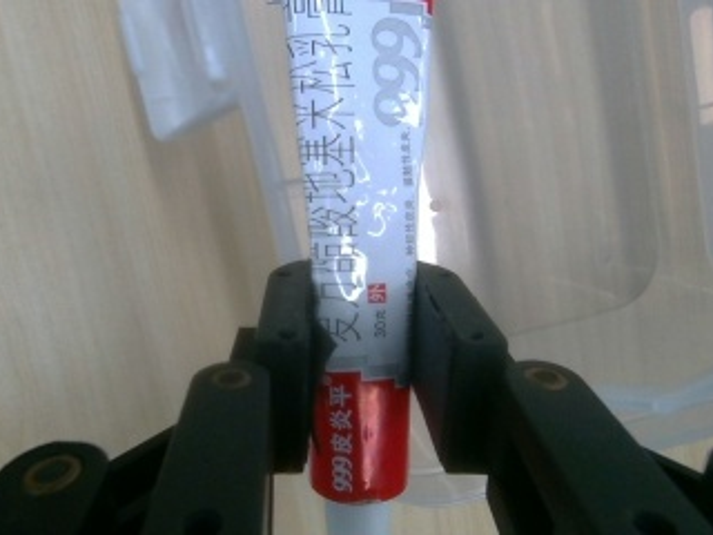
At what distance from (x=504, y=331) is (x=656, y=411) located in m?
0.100

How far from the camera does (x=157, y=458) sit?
0.214 feet

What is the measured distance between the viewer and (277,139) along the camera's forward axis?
0.718 ft

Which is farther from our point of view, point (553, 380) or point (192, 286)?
point (192, 286)

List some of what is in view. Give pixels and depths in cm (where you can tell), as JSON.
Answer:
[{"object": "box wall", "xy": [555, 201], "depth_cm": 24.6}, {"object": "tube", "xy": [362, 224]}]

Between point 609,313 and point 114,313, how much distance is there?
0.247 meters

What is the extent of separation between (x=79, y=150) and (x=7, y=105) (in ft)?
0.116

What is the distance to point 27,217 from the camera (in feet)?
0.675

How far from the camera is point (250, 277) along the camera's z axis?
227mm

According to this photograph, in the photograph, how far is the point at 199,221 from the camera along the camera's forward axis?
219 millimetres

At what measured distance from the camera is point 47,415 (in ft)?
0.720

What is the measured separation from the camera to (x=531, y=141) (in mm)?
239

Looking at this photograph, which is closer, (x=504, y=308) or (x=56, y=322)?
(x=56, y=322)

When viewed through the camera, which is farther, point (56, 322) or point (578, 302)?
point (578, 302)

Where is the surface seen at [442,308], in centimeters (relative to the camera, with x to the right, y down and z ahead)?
(1.4, 0.7, 8.2)

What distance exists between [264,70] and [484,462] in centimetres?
19.0

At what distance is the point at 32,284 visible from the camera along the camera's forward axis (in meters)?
0.210

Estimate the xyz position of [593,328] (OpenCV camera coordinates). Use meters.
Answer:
(0.122, 0.032, 0.261)
